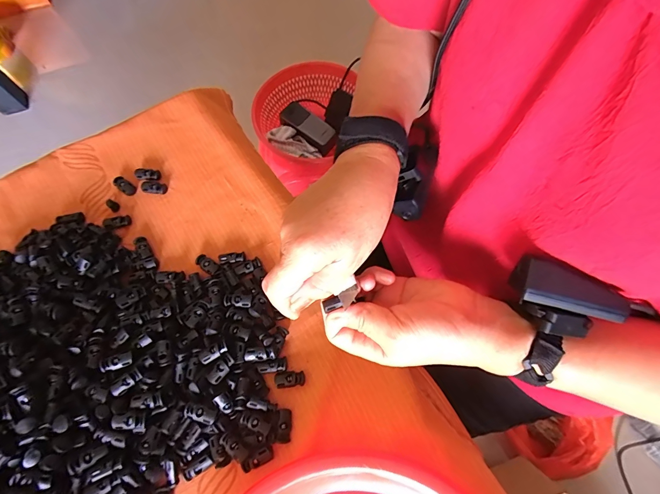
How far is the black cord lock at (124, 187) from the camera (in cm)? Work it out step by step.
Edge pixels: (114, 178), (135, 194)
Real size ≈ 3.0 cm
Size in pixels = √((135 - 114)² + (194 - 178)²) = 26 px
Focal length ≈ 350 px
Depth = focal length × real size / size in pixels = 350 × 3.0 / 26 = 40.4 cm
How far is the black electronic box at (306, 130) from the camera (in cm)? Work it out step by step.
Edge pixels: (284, 108), (334, 146)
Real size ≈ 14.0 cm
Size in pixels = √((334 - 284)² + (146 - 108)²) = 63 px
Depth = focal length × real size / size in pixels = 350 × 14.0 / 63 = 77.8 cm
